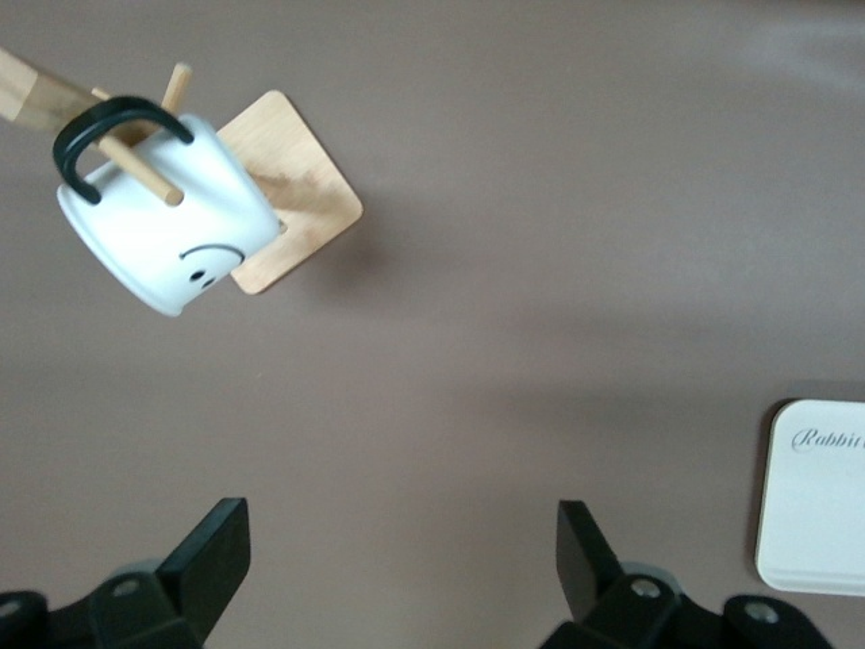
Tell me the end-effector-frame translation to the black handle at 110,114.
[a] left: 0.148 metres / down: 0.159 metres / forward: 0.102 metres [b] right: 0.148 metres / up: 0.159 metres / forward: 0.102 metres [c] left: 0.148 metres / up: 0.159 metres / forward: 0.102 metres [d] right: 0.148 metres / down: 0.159 metres / forward: 0.102 metres
c
Tell me the end-effector-frame translation to the cup at 166,253.
[a] left: 0.139 metres / down: 0.093 metres / forward: 0.132 metres [b] right: 0.139 metres / up: 0.093 metres / forward: 0.132 metres [c] left: 0.139 metres / up: 0.093 metres / forward: 0.132 metres [d] right: 0.139 metres / down: 0.093 metres / forward: 0.132 metres
c
